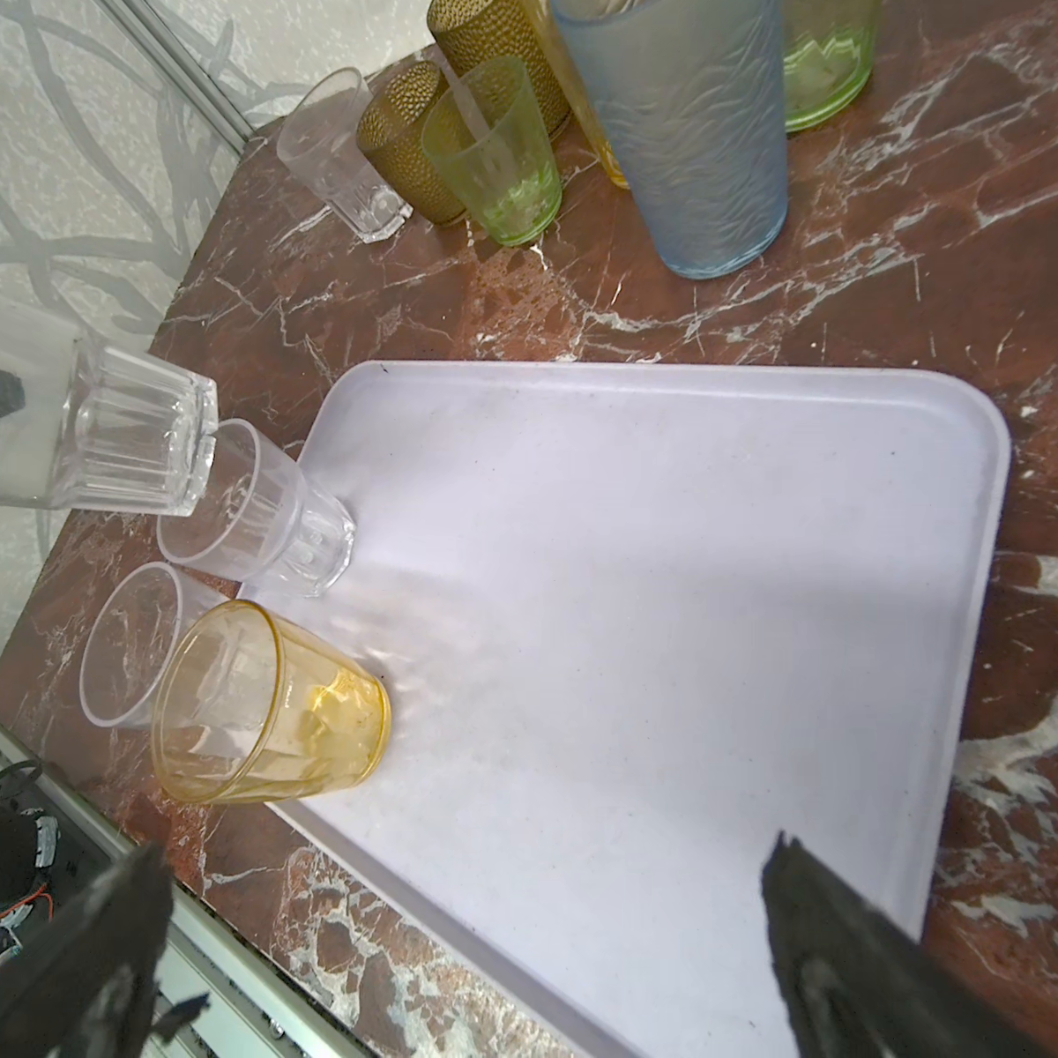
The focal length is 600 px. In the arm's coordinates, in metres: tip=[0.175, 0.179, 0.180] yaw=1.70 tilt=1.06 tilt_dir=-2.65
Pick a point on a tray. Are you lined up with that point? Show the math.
Tray: pixel (655, 600)
Where the gripper would land if lowered vertically: (698, 868)
Gap right in the picture ≈ 0.001 m
Gap up in the picture ≈ 0.101 m
Picture right, in the arm's axes = (cos(yaw), sin(yaw)) = (cos(1.70), sin(1.70)) = (-0.129, 0.992)
Picture up, in the arm's axes = (-sin(yaw), cos(yaw)) = (-0.992, -0.129)
Move = gap right · picture right + gap up · picture up = 0.001 · (-0.129, 0.992) + 0.101 · (-0.992, -0.129) = (-0.100, -0.012) m
New position = tip + move = (0.175, 0.179) + (-0.100, -0.012) = (0.075, 0.167) m
Length of the move = √((-0.100)² + (-0.012)²) = 0.101 m
Lined up (within 0.02 m)? 0.101 ≥ 0.02, so no
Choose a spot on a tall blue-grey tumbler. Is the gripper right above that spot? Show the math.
Tall blue-grey tumbler: pixel (679, 63)
Where the gripper would land if lowered vertically: (698, 868)
Gap right in the picture ≈ 0.067 m, ignoring height (the point only appears left of the landing spot because of the viewpoint)
Gap up in the picture ≈ 0.253 m
Picture right, in the arm's axes = (cos(yaw), sin(yaw)) = (cos(1.70), sin(1.70)) = (-0.129, 0.992)
Picture up, in the arm's axes = (-sin(yaw), cos(yaw)) = (-0.992, -0.129)
Move = gap right · picture right + gap up · picture up = 0.067 · (-0.129, 0.992) + 0.253 · (-0.992, -0.129) = (-0.260, 0.034) m
New position = tip + move = (0.175, 0.179) + (-0.260, 0.034) = (-0.085, 0.213) m
Length of the move = √((-0.260)² + 0.034²) = 0.262 m
Lined up (within 0.02 m)? 0.262 ≥ 0.02, so no
